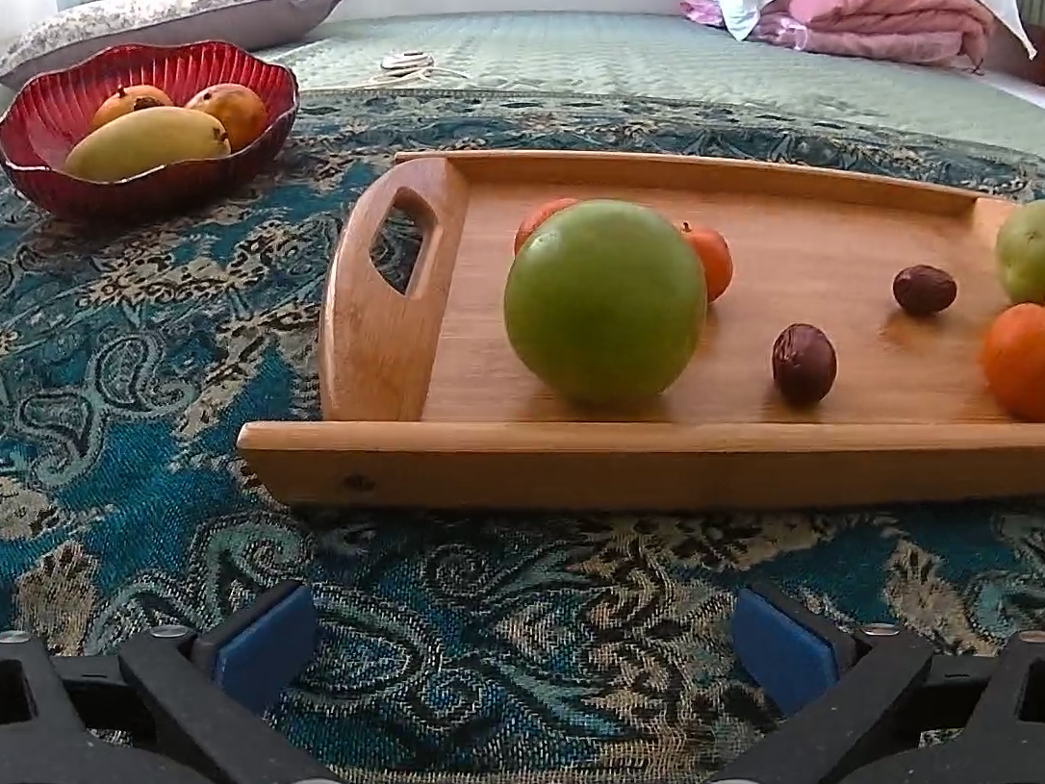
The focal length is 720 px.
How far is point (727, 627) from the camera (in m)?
0.16
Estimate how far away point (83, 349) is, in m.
0.26
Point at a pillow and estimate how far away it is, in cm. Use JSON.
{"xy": [168, 17], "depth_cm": 100.6}
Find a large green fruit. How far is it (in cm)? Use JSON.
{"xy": [603, 301], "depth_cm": 18.3}
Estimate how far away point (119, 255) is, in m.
0.34
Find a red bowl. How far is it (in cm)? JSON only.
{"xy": [149, 181], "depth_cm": 35.2}
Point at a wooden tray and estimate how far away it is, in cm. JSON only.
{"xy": [380, 330], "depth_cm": 21.9}
